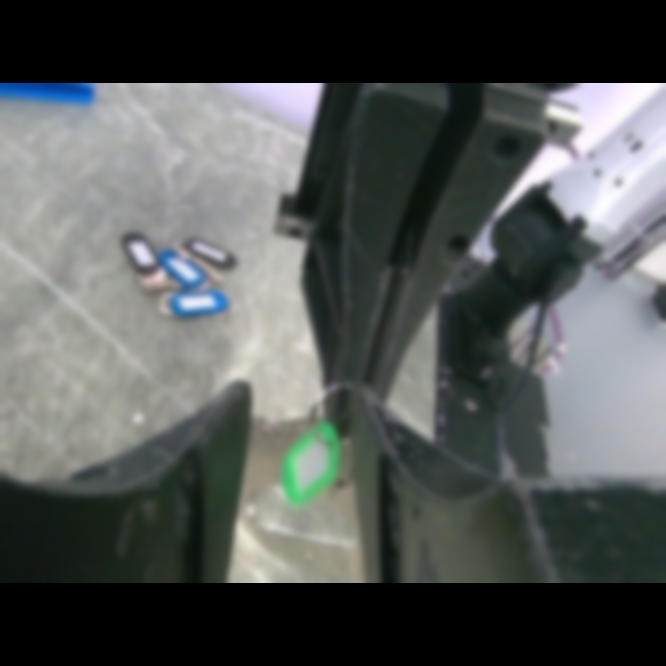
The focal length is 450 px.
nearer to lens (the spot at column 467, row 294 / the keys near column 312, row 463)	keys near column 312, row 463
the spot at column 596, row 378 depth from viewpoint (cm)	53.4
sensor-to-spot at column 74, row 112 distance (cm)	45.1
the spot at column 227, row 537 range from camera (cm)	11.1
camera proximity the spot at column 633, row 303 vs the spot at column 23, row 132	spot at column 23, row 132
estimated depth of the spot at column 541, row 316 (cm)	44.2
